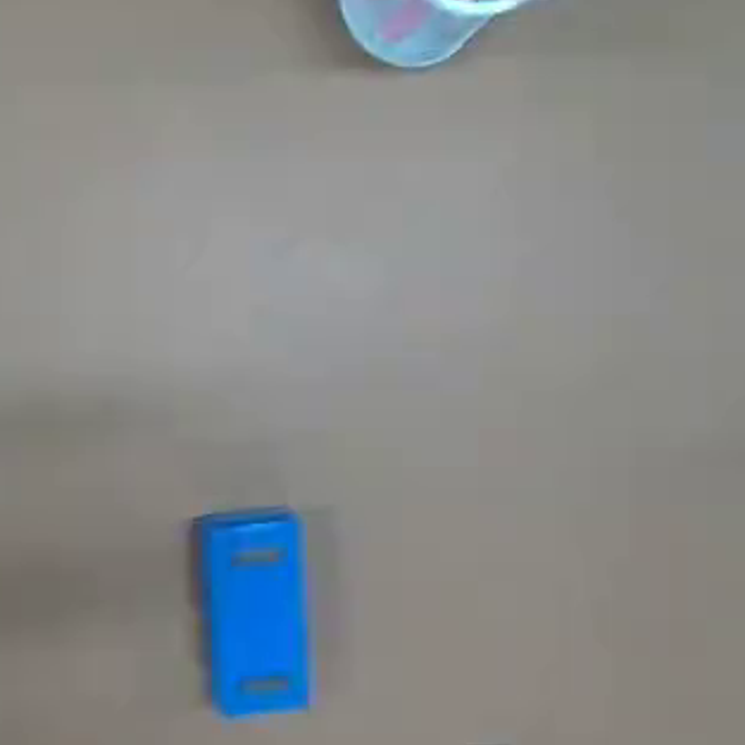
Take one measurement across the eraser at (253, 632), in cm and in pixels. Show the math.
Physical size ≈ 11.5 cm
Opposite edges: (247, 511), (258, 715)
Apparent size = √((258 − 247)² + (715 − 511)²) = 204 px
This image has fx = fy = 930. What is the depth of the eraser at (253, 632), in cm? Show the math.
Depth = focal length × physical size ÷ apparent size = 930 × 11.5 ÷ 204 = 52.4 cm
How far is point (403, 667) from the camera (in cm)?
55.0
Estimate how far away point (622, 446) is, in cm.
55.2
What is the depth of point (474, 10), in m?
0.426
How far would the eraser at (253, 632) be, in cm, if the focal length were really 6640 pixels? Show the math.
Depth = focal length × physical size ÷ apparent size = 6640 × 11.5 ÷ 204 = 374.3 cm
